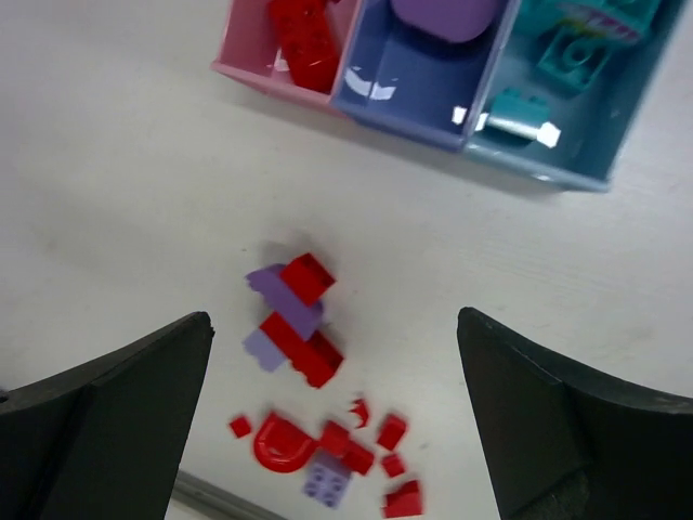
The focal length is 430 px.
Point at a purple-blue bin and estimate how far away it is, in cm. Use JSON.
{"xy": [413, 86], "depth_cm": 28.7}
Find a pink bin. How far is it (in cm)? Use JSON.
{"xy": [249, 56], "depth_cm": 27.1}
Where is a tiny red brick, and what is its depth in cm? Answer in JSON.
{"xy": [242, 428], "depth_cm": 36.1}
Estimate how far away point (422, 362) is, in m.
0.321
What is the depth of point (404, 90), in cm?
28.9
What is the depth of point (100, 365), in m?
0.095
